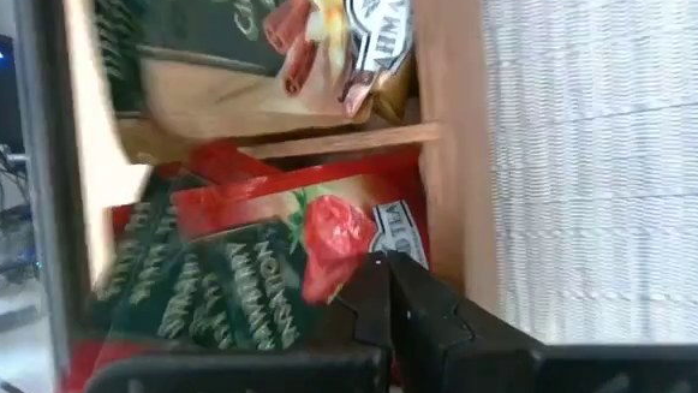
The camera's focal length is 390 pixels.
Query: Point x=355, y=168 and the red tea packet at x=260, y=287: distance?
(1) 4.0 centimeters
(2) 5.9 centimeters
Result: (1) 4.0 centimeters
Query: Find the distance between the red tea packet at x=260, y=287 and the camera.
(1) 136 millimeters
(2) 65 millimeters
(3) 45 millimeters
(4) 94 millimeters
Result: (4) 94 millimeters
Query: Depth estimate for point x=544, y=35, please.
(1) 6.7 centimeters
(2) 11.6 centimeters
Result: (2) 11.6 centimeters
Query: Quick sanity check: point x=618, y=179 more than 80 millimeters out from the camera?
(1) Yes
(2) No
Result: (1) Yes
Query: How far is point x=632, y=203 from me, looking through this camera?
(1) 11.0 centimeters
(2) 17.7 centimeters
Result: (1) 11.0 centimeters
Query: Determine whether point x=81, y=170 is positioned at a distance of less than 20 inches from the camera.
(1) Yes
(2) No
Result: (1) Yes
